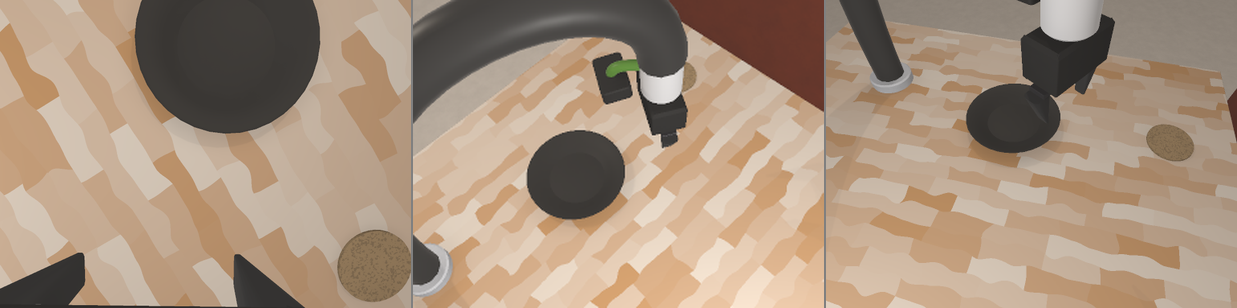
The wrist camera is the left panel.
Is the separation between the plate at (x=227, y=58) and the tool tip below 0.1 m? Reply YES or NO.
NO.
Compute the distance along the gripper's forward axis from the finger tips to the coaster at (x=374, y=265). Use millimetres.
Counting only the direction the gripper points, the coaster at (x=374, y=265) is ahead of the jaw tips by 195 mm.
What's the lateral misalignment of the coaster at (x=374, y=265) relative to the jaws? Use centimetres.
The TCP must translate sideways to align with the coaster at (x=374, y=265), by 22.2 cm to the right.
